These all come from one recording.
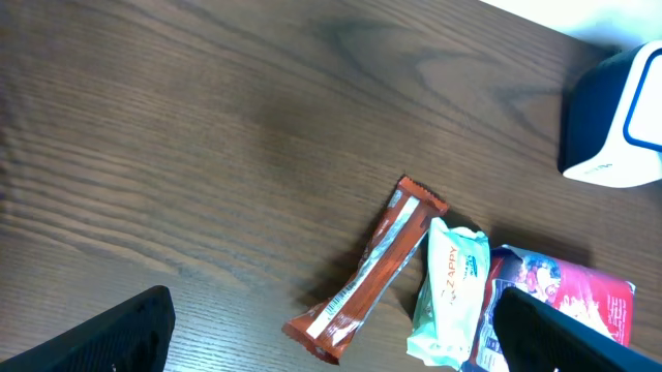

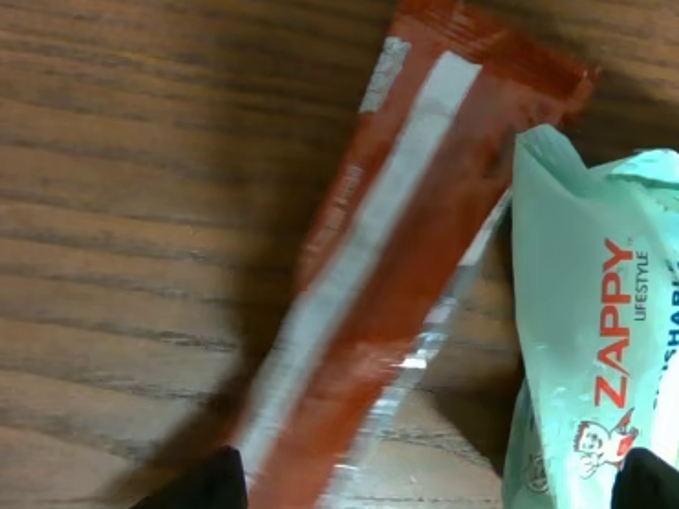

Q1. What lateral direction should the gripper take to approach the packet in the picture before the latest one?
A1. Right

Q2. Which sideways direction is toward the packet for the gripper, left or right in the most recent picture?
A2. Right

